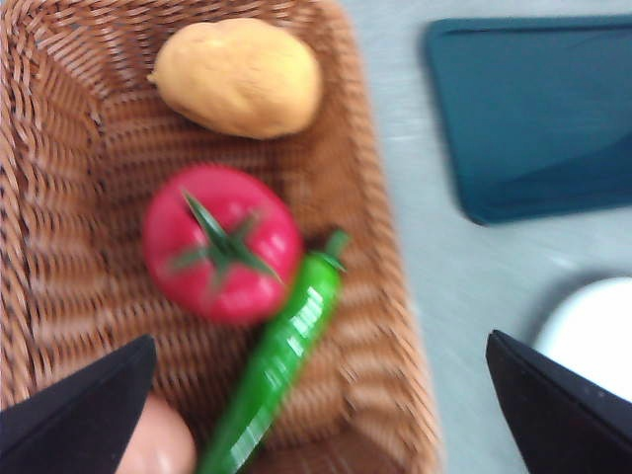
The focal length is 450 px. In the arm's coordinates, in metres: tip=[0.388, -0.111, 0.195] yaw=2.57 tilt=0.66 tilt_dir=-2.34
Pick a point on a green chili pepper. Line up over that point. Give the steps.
Green chili pepper: at (281, 360)
Where the gripper would land: (290, 358)
Gap right in the image ≈ -0.005 m
Gap up in the image ≈ -0.001 m
Image right, in the arm's axes = (cos(yaw), sin(yaw)) = (cos(2.57), sin(2.57)) = (-0.841, 0.541)
Image up, in the arm's axes = (-sin(yaw), cos(yaw)) = (-0.541, -0.841)
Move = gap right * image right + gap up * image up = -0.005 * (-0.841, 0.541) + (-0.001) * (-0.541, -0.841) = (0.005, -0.002) m
Target = tip + move = (0.388, -0.111) + (0.005, -0.002) = (0.393, -0.113) m
Distance to move = sqrt(0.005^2 + (-0.002)^2) = 0.005 m
Lined up already (within 0.02 m)? 0.005 < 0.02, so yes
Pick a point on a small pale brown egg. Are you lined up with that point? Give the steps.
Small pale brown egg: at (159, 445)
Where the gripper would land: (290, 358)
Gap right in the image ≈ -0.064 m
Gap up in the image ≈ -0.040 m
Image right, in the arm's axes = (cos(yaw), sin(yaw)) = (cos(2.57), sin(2.57)) = (-0.841, 0.541)
Image up, in the arm's axes = (-sin(yaw), cos(yaw)) = (-0.541, -0.841)
Move = gap right * image right + gap up * image up = -0.064 * (-0.841, 0.541) + (-0.040) * (-0.541, -0.841) = (0.075, -0.001) m
Target = tip + move = (0.388, -0.111) + (0.075, -0.001) = (0.463, -0.112) m
Distance to move = sqrt(0.075^2 + (-0.001)^2) = 0.075 m
Lined up (within 0.02 m)? 0.075 >= 0.02, so no
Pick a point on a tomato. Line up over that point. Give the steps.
Tomato: at (222, 244)
Where the gripper would land: (290, 358)
Gap right in the image ≈ -0.037 m
Gap up in the image ≈ 0.052 m
Image right, in the arm's axes = (cos(yaw), sin(yaw)) = (cos(2.57), sin(2.57)) = (-0.841, 0.541)
Image up, in the arm's axes = (-sin(yaw), cos(yaw)) = (-0.541, -0.841)
Move = gap right * image right + gap up * image up = -0.037 * (-0.841, 0.541) + 0.052 * (-0.541, -0.841) = (0.003, -0.064) m
Target = tip + move = (0.388, -0.111) + (0.003, -0.064) = (0.391, -0.175) m
Distance to move = sqrt(0.003^2 + (-0.064)^2) = 0.064 m
Lined up already (within 0.02 m)? 0.064 >= 0.02, so no
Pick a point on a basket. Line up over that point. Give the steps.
Basket: at (69, 189)
Where the gripper would land: (290, 358)
Gap right in the image ≈ -0.125 m
Gap up in the image ≈ 0.092 m
Image right, in the arm's axes = (cos(yaw), sin(yaw)) = (cos(2.57), sin(2.57)) = (-0.841, 0.541)
Image up, in the arm's axes = (-sin(yaw), cos(yaw)) = (-0.541, -0.841)
Move = gap right * image right + gap up * image up = -0.125 * (-0.841, 0.541) + 0.092 * (-0.541, -0.841) = (0.055, -0.145) m
Target = tip + move = (0.388, -0.111) + (0.055, -0.145) = (0.443, -0.256) m
Distance to move = sqrt(0.055^2 + (-0.145)^2) = 0.155 m
Lined up already (within 0.02 m)? 0.155 >= 0.02, so no
